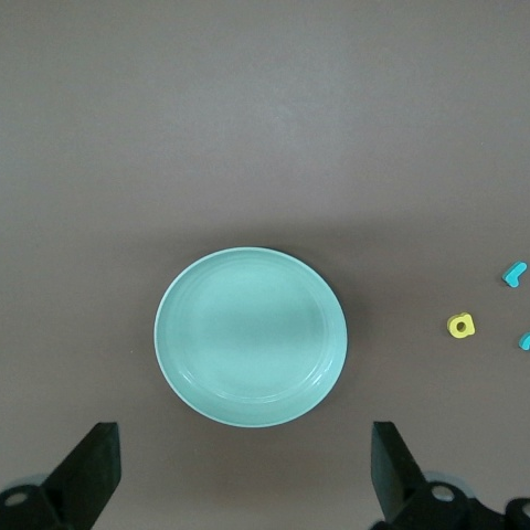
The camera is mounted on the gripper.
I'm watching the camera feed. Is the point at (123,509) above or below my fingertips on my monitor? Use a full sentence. The point at (123,509) appears below the fingertips in the picture.
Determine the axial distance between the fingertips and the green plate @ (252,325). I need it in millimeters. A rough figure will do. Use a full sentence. Moving straight along its axis, the tool tip reaches the level of the green plate @ (252,325) after 291 millimetres.
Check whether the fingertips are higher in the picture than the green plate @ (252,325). No.
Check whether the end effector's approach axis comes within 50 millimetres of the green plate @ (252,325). Yes.
